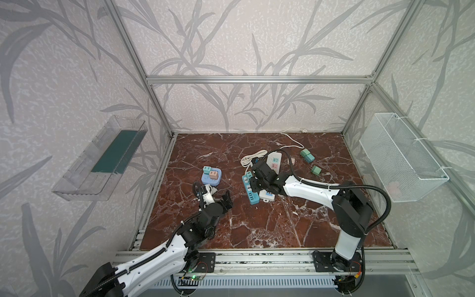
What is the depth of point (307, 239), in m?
0.822
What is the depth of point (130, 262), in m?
0.476
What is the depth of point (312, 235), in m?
0.830
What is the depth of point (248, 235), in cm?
83.5
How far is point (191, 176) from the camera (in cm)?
103.3
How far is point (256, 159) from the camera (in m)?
0.815
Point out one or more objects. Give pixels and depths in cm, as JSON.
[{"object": "pink cube plug", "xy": [213, 175], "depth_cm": 95.1}, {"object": "teal cube plug", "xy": [206, 169], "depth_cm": 97.2}, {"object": "green cube plug", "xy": [316, 170], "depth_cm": 103.4}, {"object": "green double cube plug", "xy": [307, 156], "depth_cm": 109.0}, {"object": "aluminium cage frame", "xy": [149, 80], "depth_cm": 96.4}]
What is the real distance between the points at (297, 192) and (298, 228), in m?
0.345
